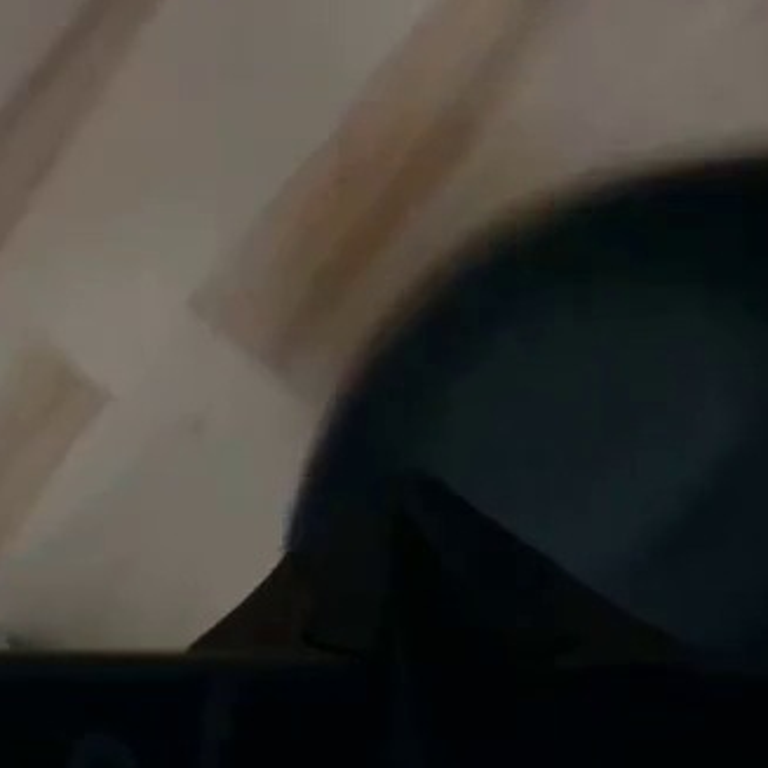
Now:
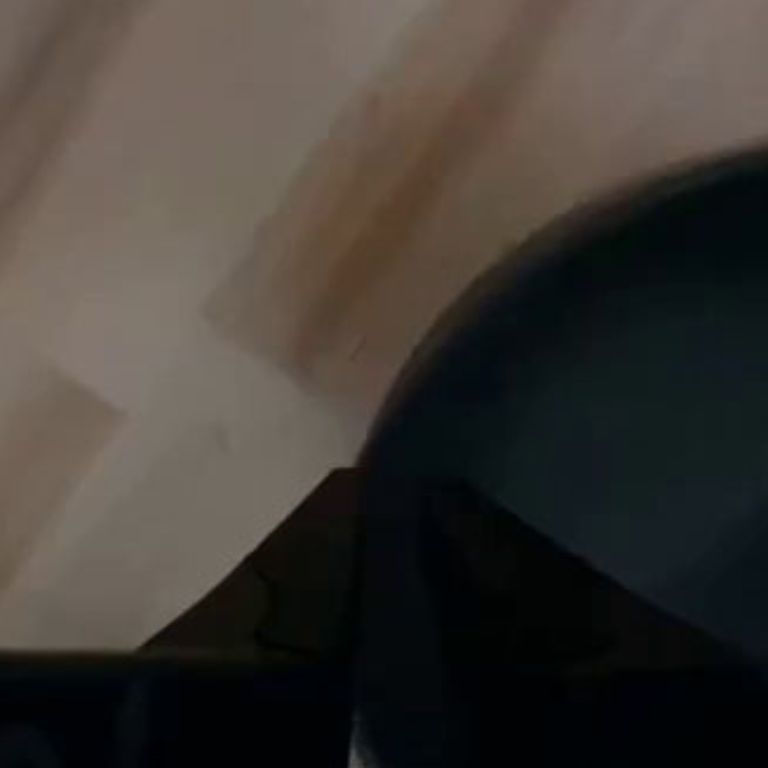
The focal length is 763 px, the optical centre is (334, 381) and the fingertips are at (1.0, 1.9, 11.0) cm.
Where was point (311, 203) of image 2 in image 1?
[295, 211]
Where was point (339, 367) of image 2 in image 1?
[316, 365]
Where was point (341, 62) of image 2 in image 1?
[341, 63]
